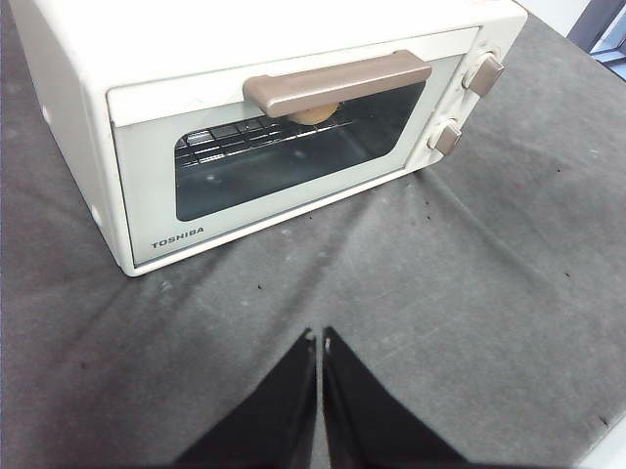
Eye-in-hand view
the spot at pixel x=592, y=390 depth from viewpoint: 40.8 cm.
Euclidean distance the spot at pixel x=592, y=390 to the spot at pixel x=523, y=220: 20.2 cm.
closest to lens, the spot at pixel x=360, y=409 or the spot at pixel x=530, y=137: The spot at pixel x=360, y=409.
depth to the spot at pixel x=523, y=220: 53.2 cm.
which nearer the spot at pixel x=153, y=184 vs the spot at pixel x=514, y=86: The spot at pixel x=153, y=184.
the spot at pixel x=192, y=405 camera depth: 32.4 cm.
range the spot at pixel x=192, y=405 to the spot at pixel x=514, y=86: 68.7 cm.
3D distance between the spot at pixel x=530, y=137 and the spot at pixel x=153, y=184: 55.9 cm.
